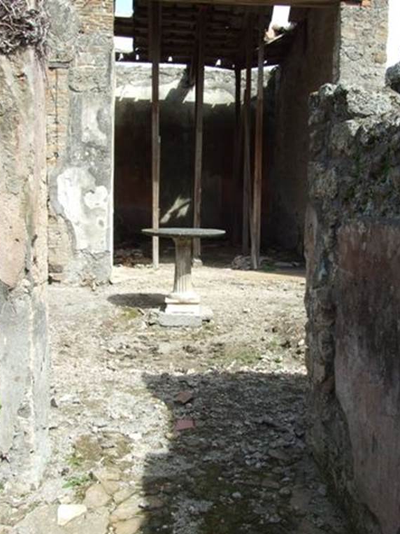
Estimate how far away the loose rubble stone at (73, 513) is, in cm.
283.2
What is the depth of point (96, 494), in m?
2.986
